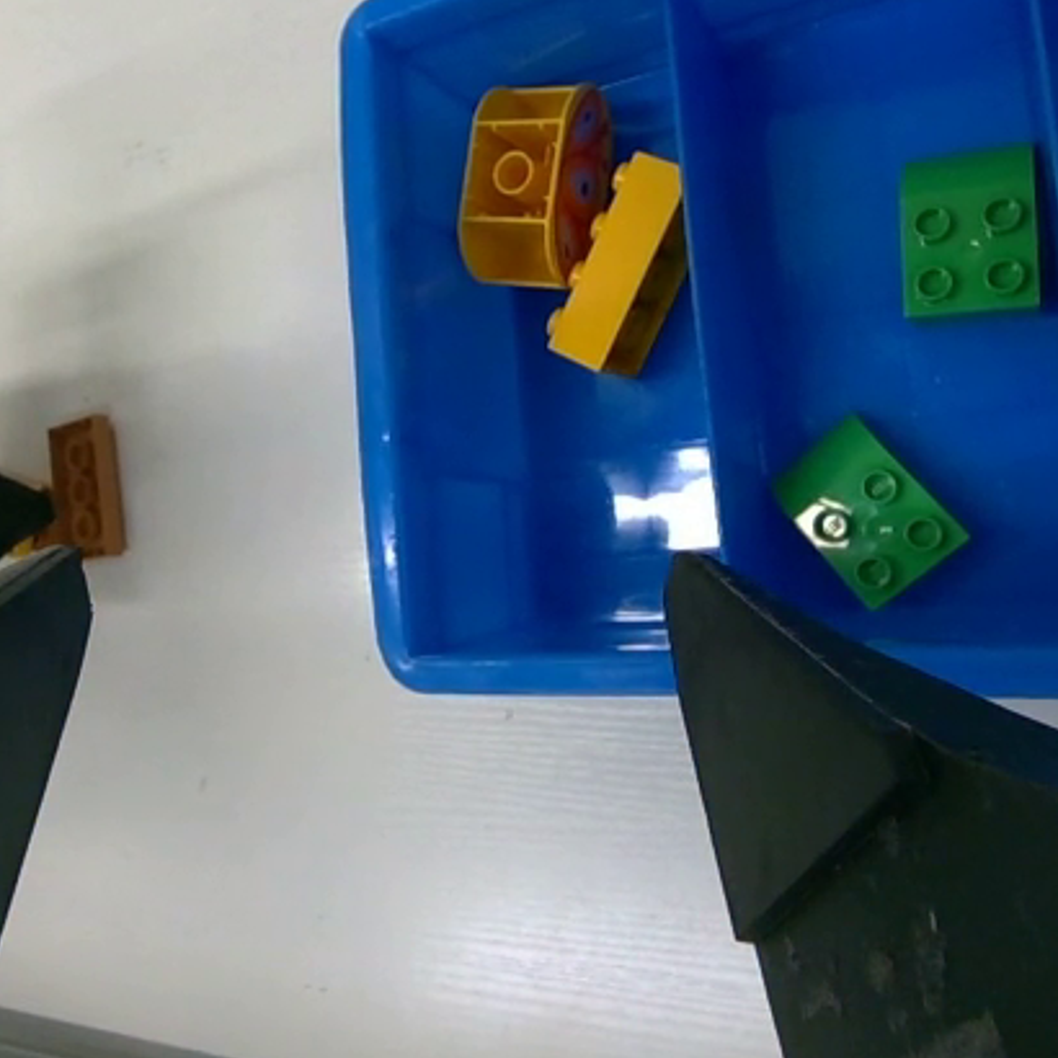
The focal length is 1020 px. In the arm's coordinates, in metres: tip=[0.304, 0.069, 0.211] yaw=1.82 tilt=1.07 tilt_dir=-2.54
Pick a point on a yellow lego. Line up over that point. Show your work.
Yellow lego: pixel (540, 143)
Where the gripper would land: (732, 559)
Offset right in the picture ≈ -0.042 m
Offset up in the picture ≈ 0.125 m
Picture right, in the arm's axes = (cos(yaw), sin(yaw)) = (cos(1.82), sin(1.82)) = (-0.247, 0.969)
Picture up, in the arm's axes = (-sin(yaw), cos(yaw)) = (-0.969, -0.247)
Move = offset right × picture right + offset up × picture up = -0.042 × (-0.247, 0.969) + 0.125 × (-0.969, -0.247) = (-0.111, -0.072) m
Goal = tip + move = (0.304, 0.069) + (-0.111, -0.072) = (0.193, -0.003) m
Distance to move = √((-0.111)² + (-0.072)²) = 0.132 m
Already lined up (within 0.02 m)? 0.132 ≥ 0.02, so no
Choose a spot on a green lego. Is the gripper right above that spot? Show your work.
Green lego: pixel (850, 496)
Where the gripper would land: (732, 559)
Offset right in the picture ≈ 0.037 m
Offset up in the picture ≈ 0.017 m
Picture right, in the arm's axes = (cos(yaw), sin(yaw)) = (cos(1.82), sin(1.82)) = (-0.247, 0.969)
Picture up, in the arm's axes = (-sin(yaw), cos(yaw)) = (-0.969, -0.247)
Move = offset right × picture right + offset up × picture up = 0.037 × (-0.247, 0.969) + 0.017 × (-0.969, -0.247) = (-0.026, 0.032) m
Goal = tip + move = (0.304, 0.069) + (-0.026, 0.032) = (0.278, 0.101) m
Distance to move = √((-0.026)² + 0.032²) = 0.041 m
Lined up (within 0.02 m)? 0.041 ≥ 0.02, so no
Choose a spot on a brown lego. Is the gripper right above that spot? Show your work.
Brown lego: pixel (89, 522)
Where the gripper would land: (732, 559)
Offset right in the picture ≈ -0.275 m
Offset up in the picture ≈ 0.013 m
Picture right, in the arm's axes = (cos(yaw), sin(yaw)) = (cos(1.82), sin(1.82)) = (-0.247, 0.969)
Picture up, in the arm's axes = (-sin(yaw), cos(yaw)) = (-0.969, -0.247)
Move = offset right × picture right + offset up × picture up = -0.275 × (-0.247, 0.969) + 0.013 × (-0.969, -0.247) = (0.055, -0.270) m
Goal = tip + move = (0.304, 0.069) + (0.055, -0.270) = (0.359, -0.201) m
Distance to move = √(0.055² + (-0.270)²) = 0.276 m
Lined up (within 0.02 m)? 0.276 ≥ 0.02, so no
